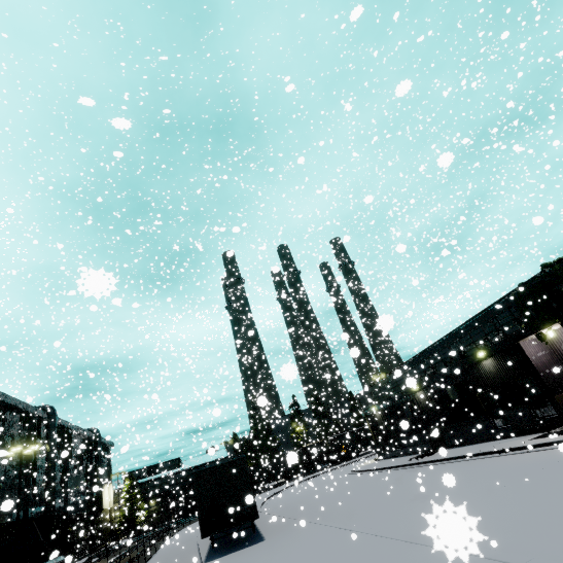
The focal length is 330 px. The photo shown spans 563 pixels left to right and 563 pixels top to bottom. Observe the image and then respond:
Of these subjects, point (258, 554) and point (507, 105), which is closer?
point (507, 105)

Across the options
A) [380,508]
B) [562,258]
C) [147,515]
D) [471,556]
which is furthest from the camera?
[147,515]

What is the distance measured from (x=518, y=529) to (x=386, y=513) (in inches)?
276

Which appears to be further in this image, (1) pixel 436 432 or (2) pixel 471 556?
(1) pixel 436 432

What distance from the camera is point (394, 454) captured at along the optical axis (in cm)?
3535

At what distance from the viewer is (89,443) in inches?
2024

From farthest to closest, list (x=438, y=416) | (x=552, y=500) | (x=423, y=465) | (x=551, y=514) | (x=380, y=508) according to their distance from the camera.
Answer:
(x=438, y=416)
(x=423, y=465)
(x=380, y=508)
(x=552, y=500)
(x=551, y=514)

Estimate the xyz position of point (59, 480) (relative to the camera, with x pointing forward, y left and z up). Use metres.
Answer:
(39.34, 27.32, -24.71)

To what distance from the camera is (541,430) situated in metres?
19.5

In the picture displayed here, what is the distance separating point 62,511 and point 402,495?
1708 inches

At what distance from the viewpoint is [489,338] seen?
73.4 feet

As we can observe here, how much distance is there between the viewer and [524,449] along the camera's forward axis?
16927 millimetres

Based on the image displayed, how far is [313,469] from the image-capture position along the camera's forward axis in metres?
63.5

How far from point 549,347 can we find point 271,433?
67366mm

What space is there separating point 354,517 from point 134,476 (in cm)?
6533

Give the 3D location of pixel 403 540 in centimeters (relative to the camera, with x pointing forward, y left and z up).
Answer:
(842, -329, -698)

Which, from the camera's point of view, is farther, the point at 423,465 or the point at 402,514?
the point at 423,465

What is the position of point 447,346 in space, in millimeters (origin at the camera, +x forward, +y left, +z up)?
(26093, -13315, -5372)

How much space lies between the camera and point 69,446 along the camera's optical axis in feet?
140

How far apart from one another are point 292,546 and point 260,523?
968 cm

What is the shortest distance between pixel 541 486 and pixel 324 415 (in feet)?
230

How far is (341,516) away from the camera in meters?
15.6

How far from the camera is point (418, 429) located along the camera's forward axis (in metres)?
30.8
